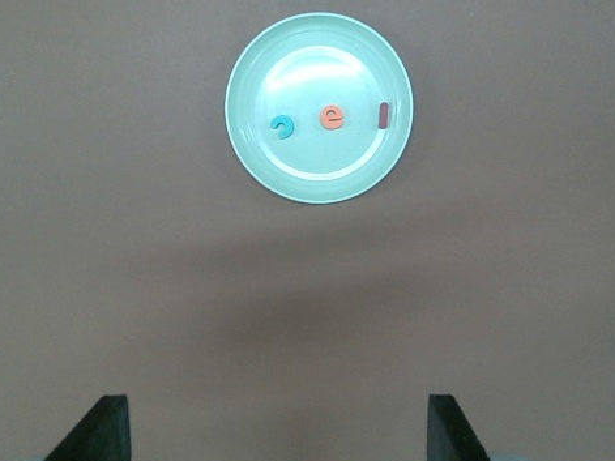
How far is the spot at pixel <452, 311> from me, looking through this camera? Answer in cm. Just the number.
60
If I'm looking through this camera, how far away is the spot at pixel <522, 415>? Answer in cm. Just the number.
63
If I'm looking through this camera, how far away is the spot at pixel <94, 247>? Answer in cm. Just the number.
58
Less than 100 cm between the lens and the spot at pixel <422, 229>?
Yes
